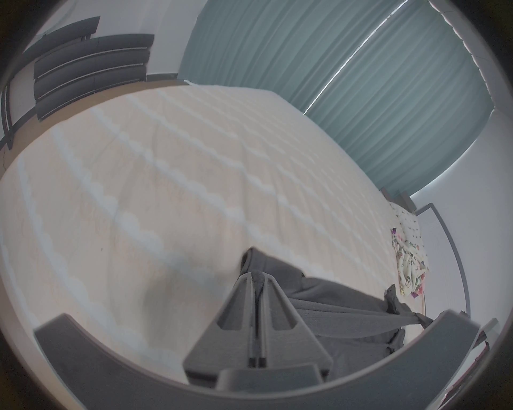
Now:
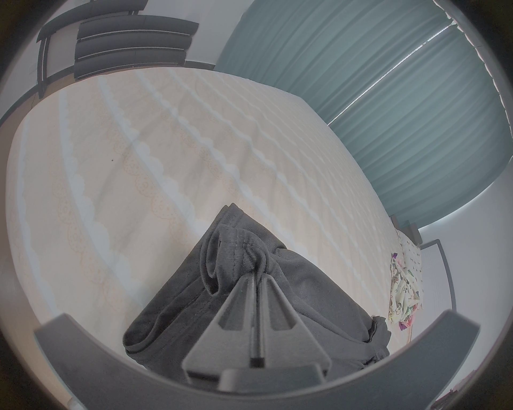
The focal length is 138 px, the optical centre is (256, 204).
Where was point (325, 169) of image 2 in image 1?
[317, 169]
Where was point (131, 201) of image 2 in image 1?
[145, 293]
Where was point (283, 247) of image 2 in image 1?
[302, 275]
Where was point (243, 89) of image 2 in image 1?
[216, 99]
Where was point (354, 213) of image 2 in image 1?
[352, 206]
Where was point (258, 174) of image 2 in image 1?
[260, 206]
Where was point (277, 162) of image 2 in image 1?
[273, 182]
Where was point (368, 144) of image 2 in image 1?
[346, 125]
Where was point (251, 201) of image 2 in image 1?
[263, 242]
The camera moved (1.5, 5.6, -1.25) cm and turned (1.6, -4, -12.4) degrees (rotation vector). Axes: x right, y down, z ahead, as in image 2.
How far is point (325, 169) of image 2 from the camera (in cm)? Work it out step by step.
Same point in image 1: (317, 169)
Lens distortion: too large to triangulate
Depth ≈ 37.7 cm
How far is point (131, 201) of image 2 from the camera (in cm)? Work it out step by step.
Same point in image 1: (145, 293)
Lens distortion: too large to triangulate
Depth ≈ 9.6 cm
